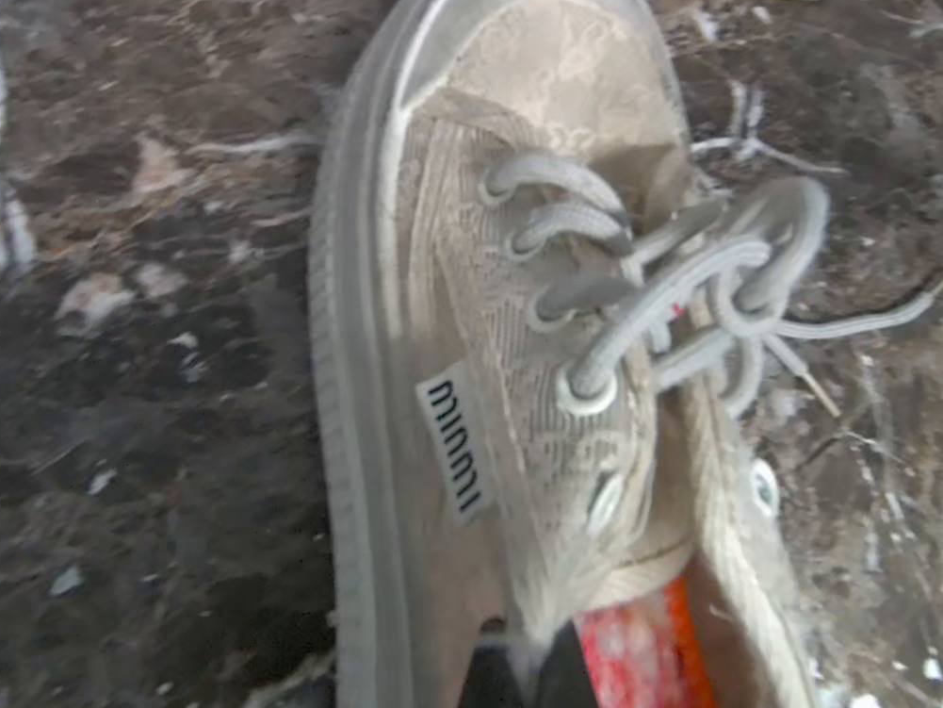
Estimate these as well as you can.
> You're looking through the wrist camera. How would you move to aim straight at the beige shoe near (525,243) (centimeters)? Answer in JSON. Count right and down as positive.
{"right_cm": 0.2, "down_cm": -4.3}
> How much reach is still needed along the approach axis to get level with the beige shoe near (525,243) (centimeters)? Answer in JSON.
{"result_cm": 4.2}
